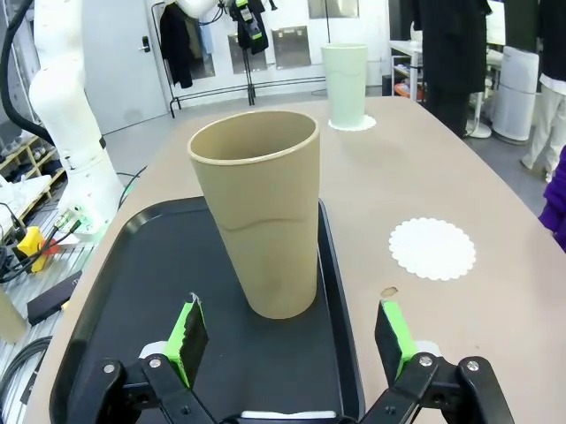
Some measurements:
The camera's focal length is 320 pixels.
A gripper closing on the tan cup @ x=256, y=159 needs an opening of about 0.069 m.
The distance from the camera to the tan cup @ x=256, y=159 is 0.165 m.
